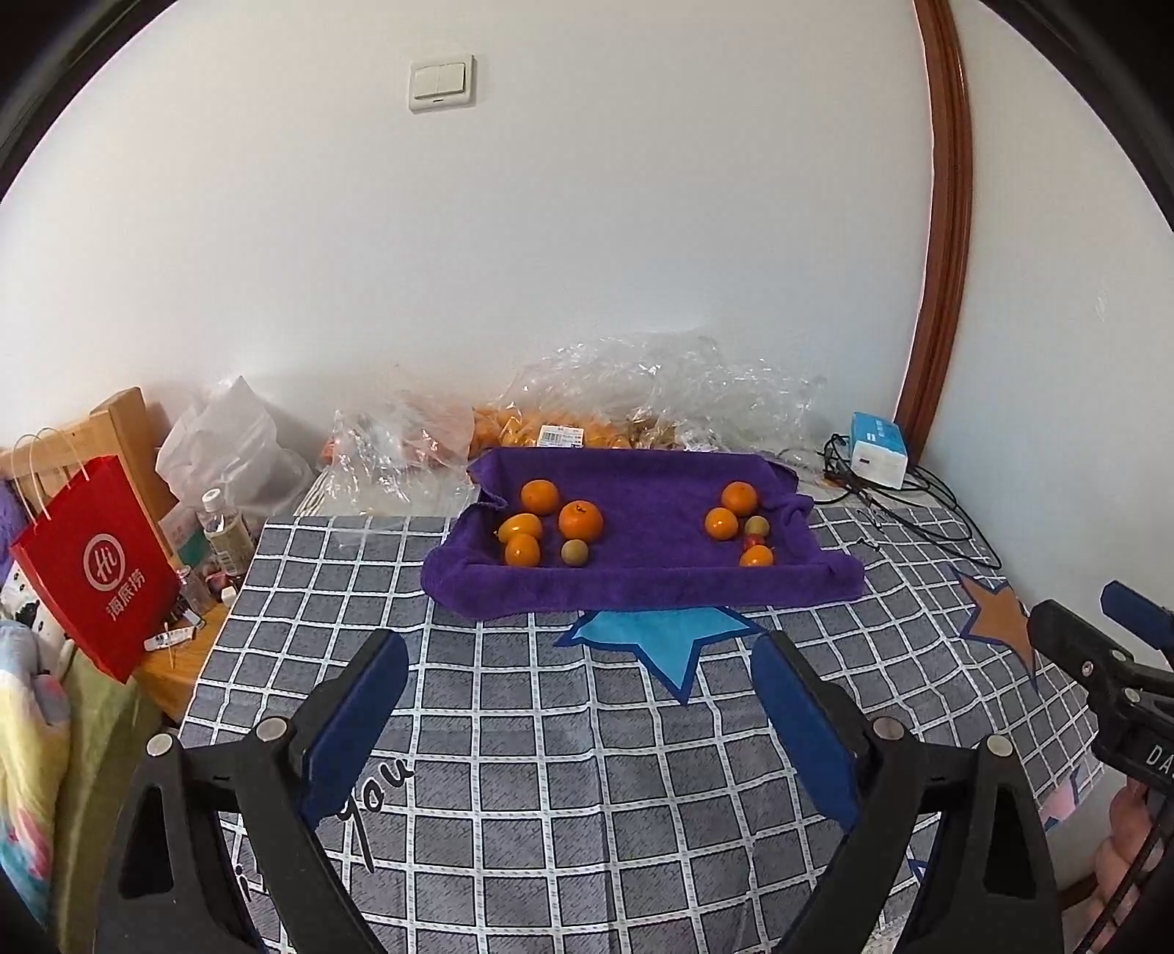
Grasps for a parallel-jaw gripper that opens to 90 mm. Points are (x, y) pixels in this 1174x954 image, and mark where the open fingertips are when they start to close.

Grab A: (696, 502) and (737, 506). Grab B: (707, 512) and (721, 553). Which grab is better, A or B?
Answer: B

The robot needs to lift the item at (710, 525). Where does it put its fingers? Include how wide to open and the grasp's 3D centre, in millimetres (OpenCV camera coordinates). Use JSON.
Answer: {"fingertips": [[696, 530], [742, 534]], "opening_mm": 49, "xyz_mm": [143, 24, 446]}

